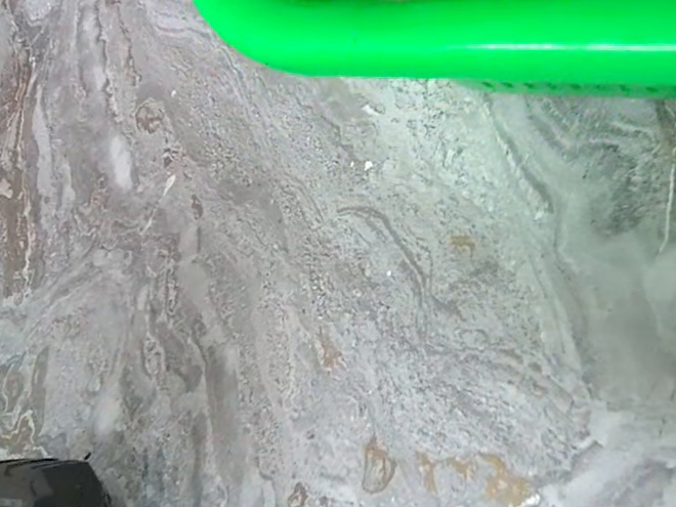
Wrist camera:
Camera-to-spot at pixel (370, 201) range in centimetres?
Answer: 25.7
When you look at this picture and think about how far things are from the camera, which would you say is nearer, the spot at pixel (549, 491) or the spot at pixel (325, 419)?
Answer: spot at pixel (549, 491)
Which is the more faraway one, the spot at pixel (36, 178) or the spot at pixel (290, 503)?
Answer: spot at pixel (36, 178)
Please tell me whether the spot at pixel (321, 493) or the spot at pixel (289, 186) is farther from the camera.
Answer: spot at pixel (289, 186)
